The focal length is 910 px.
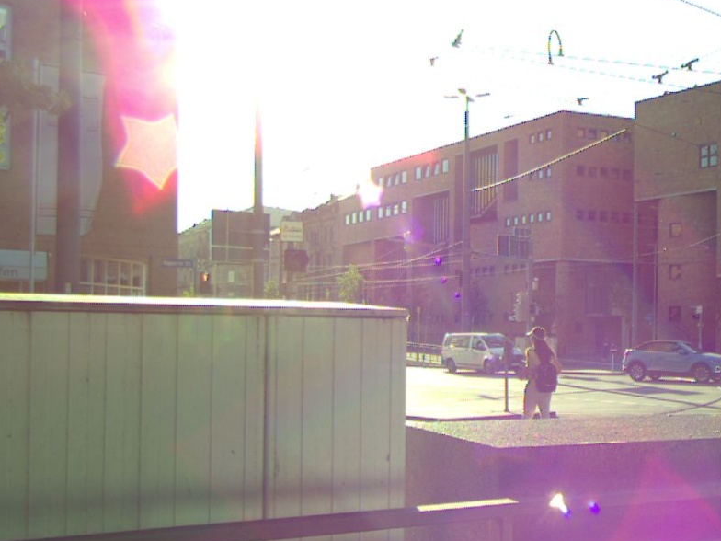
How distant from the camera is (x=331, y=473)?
9.93m

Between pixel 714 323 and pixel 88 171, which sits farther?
pixel 714 323

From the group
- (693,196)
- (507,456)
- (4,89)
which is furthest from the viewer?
(693,196)

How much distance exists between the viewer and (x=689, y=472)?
32.2 ft

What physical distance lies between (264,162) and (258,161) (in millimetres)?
225

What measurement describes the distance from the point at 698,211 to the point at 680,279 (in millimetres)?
5449

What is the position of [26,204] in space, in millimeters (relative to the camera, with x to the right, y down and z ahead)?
(-7812, -1460, 22789)

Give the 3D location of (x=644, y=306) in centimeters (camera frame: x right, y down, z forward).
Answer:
(2148, 262, 6651)

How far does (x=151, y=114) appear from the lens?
1129 inches

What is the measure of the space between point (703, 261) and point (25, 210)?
59587 millimetres

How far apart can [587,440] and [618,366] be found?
22.7 meters

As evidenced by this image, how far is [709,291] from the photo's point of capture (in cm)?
6043

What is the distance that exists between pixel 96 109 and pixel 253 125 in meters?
10.5

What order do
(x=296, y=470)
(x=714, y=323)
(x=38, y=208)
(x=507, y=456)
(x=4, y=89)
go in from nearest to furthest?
(x=296, y=470), (x=507, y=456), (x=4, y=89), (x=38, y=208), (x=714, y=323)

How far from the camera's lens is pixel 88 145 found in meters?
23.4

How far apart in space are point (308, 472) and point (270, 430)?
412 centimetres

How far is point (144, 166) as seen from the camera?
28.5 m

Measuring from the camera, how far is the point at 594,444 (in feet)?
39.4

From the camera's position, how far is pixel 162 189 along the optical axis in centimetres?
2866

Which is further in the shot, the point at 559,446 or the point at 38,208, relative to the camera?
the point at 38,208

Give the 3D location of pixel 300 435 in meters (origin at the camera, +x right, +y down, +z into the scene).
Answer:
(-0.87, 2.38, 13.62)

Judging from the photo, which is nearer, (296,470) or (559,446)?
(296,470)

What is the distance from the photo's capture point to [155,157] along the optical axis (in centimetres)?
2867
